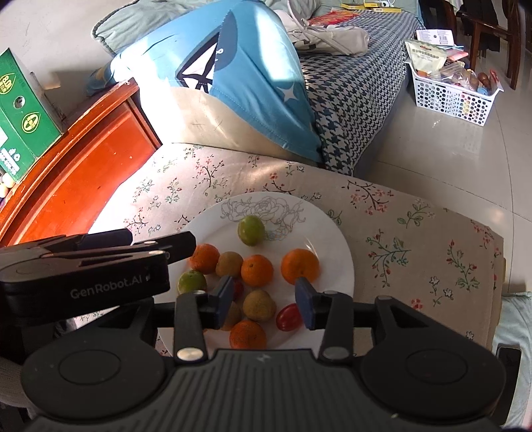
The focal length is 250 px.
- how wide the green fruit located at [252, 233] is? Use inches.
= 1.1
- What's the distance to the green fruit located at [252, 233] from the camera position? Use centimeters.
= 24.4
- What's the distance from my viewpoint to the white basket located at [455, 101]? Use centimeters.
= 67.5
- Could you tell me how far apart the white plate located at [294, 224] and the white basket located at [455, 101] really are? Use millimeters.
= 989
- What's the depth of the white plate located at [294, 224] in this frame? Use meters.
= 0.248
